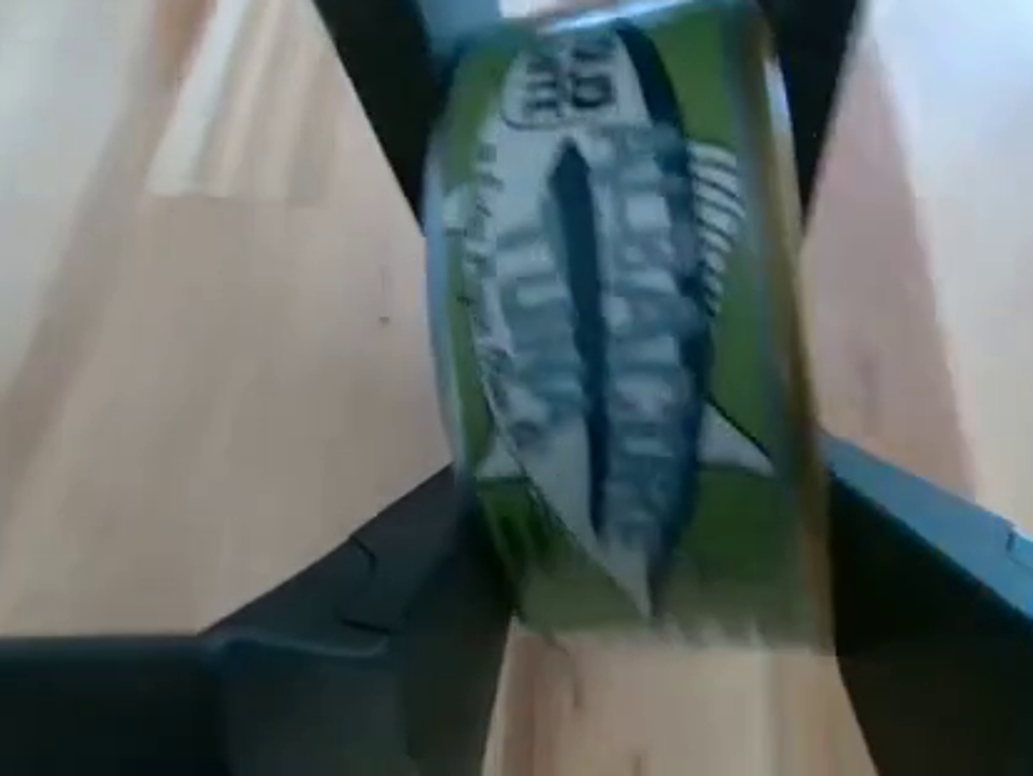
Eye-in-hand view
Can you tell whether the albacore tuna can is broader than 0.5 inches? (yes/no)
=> Yes
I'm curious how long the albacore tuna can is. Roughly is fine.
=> Estimated 2 inches.
